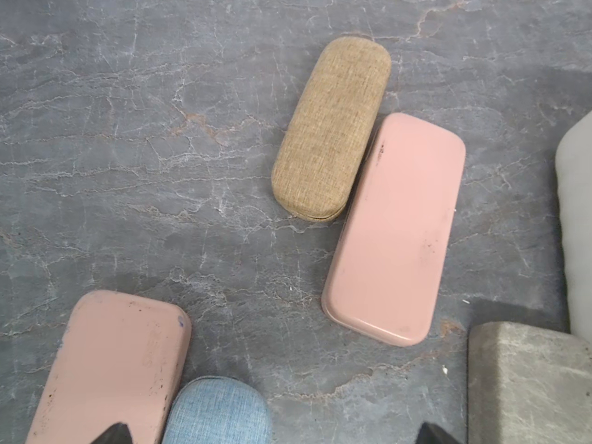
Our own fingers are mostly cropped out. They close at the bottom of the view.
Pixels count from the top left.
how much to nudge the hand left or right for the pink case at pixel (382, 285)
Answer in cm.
Centering the tool tip on the pink case at pixel (382, 285) calls for a sideways translation of 7 centimeters to the right.
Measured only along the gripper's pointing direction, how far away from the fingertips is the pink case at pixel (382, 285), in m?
Ignoring sideways offset, the pink case at pixel (382, 285) is ahead of the fingertips along the gripper's pointing direction by 0.11 meters.
